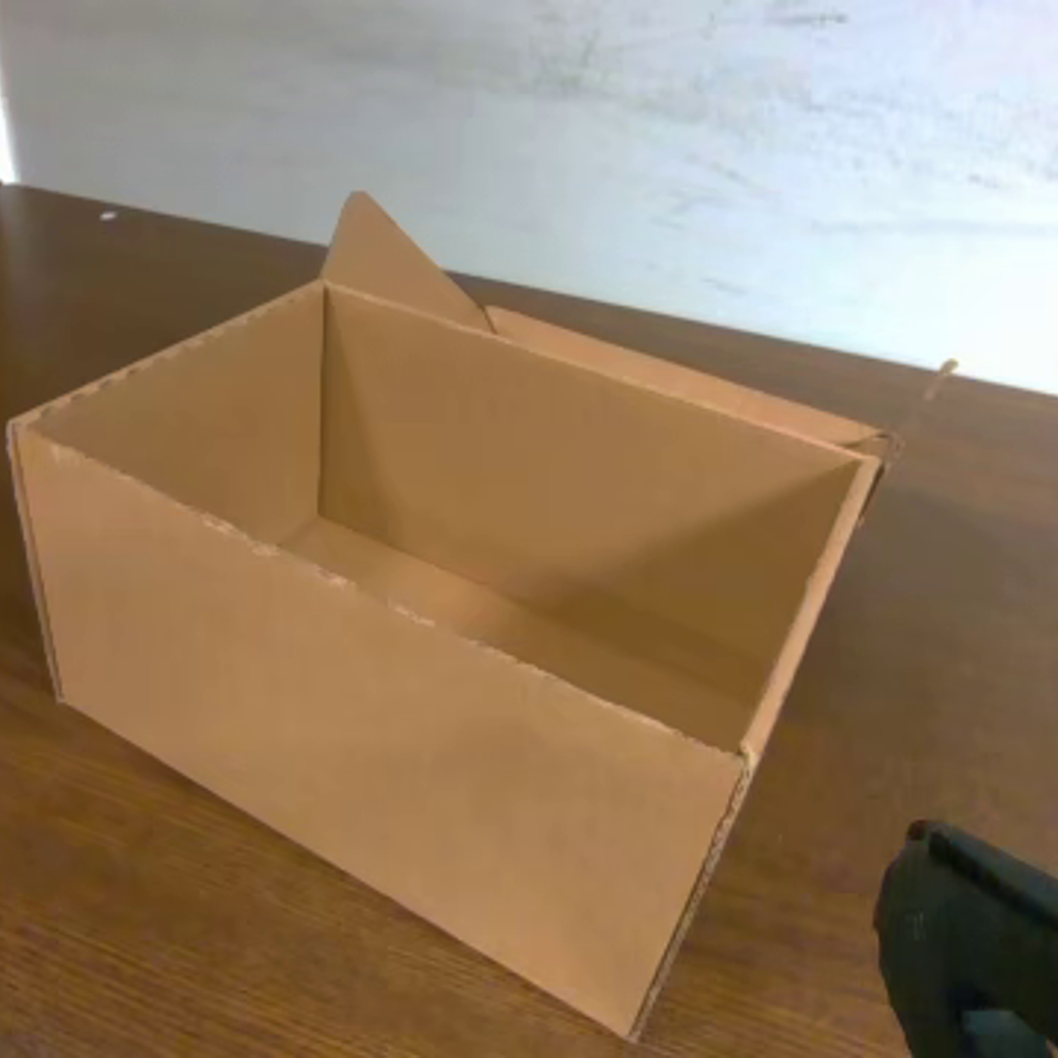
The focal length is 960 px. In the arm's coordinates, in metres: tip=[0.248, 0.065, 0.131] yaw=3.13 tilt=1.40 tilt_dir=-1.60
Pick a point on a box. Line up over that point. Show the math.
Box: at (439, 542)
Spot straight below the gripper: below the image
Gap right in the image ≈ 0.011 m
Gap up in the image ≈ 0.231 m
Image right, in the arm's axes = (cos(yaw), sin(yaw)) = (cos(3.13), sin(3.13)) = (-1.000, 0.012)
Image up, in the arm's axes = (-sin(yaw), cos(yaw)) = (-0.012, -1.000)
Move = gap right * image right + gap up * image up = 0.011 * (-1.000, 0.012) + 0.231 * (-0.012, -1.000) = (-0.014, -0.231) m
Goal = tip + move = (0.248, 0.065) + (-0.014, -0.231) = (0.234, -0.166) m
Length of the move = sqrt((-0.014)^2 + (-0.231)^2) = 0.231 m
Lined up before the move (within 0.02 m)? 0.231 >= 0.02, so no
